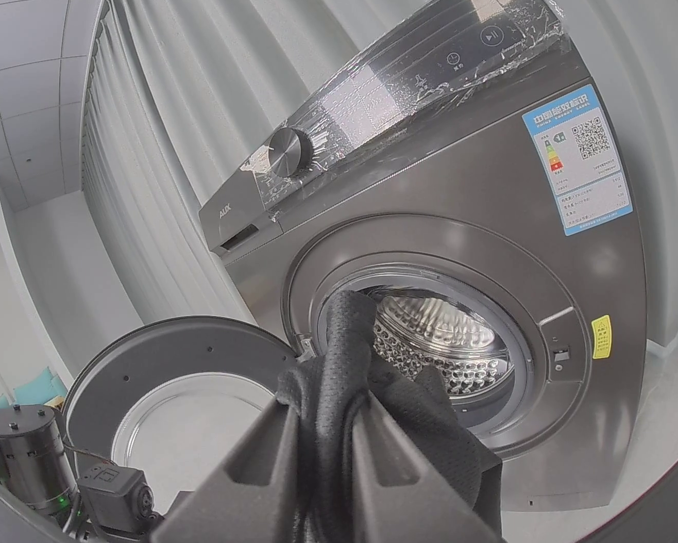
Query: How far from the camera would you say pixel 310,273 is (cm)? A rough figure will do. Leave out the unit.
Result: 40
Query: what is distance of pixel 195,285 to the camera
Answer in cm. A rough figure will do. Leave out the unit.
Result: 157
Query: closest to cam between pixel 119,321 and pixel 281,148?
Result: pixel 281,148
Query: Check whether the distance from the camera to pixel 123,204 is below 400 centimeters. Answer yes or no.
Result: yes
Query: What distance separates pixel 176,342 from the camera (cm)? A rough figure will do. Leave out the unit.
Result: 35
